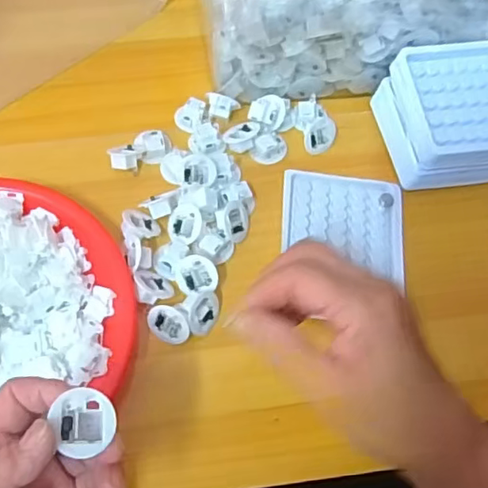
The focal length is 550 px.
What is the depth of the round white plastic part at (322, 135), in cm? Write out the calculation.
Edge pixels: (320, 116), (320, 153)
True span ≈ 3.2 cm
Apparent span = 153 - 116 = 37 px
Depth = focal length · true span / apparent span = 550 · 3.2 / 37 = 47.6 cm
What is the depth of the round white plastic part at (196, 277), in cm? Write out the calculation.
Edge pixels: (174, 275), (218, 275)
True span ≈ 3.4 cm
Apparent span = 218 - 174 = 44 px
Depth = focal length · true span / apparent span = 550 · 3.4 / 44 = 42.5 cm
